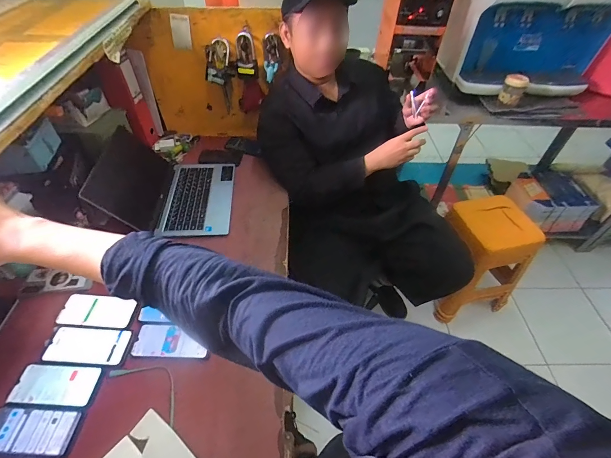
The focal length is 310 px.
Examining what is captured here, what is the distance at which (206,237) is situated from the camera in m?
0.892

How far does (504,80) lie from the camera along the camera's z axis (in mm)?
1254

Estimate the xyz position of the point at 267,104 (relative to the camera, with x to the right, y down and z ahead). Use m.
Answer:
(-0.120, -0.391, 0.985)

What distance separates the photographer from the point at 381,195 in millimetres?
1129

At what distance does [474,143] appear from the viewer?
8.195 ft

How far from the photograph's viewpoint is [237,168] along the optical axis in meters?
1.099

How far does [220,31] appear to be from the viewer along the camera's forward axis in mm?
969

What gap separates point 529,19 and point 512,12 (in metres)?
0.130

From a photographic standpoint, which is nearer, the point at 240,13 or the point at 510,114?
the point at 240,13

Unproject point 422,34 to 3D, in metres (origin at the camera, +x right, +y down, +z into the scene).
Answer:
(0.473, -0.790, 1.279)

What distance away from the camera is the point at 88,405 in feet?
1.949

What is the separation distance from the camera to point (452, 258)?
1.149 meters

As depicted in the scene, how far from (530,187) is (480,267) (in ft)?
2.334

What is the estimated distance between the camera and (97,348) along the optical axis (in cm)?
66.4

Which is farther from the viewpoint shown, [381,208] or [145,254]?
[381,208]

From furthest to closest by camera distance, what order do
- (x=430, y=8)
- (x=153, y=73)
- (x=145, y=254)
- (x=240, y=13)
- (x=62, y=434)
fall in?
1. (x=430, y=8)
2. (x=153, y=73)
3. (x=240, y=13)
4. (x=62, y=434)
5. (x=145, y=254)

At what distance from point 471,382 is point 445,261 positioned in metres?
1.076

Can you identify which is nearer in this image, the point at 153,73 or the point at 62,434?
the point at 62,434

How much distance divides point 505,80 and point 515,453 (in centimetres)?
146.8

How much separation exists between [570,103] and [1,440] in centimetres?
207.4

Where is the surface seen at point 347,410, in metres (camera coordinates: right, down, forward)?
(0.028, 0.124, 0.215)

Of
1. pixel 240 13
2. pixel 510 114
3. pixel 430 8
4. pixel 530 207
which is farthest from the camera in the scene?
pixel 530 207

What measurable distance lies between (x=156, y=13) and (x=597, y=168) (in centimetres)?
240.1
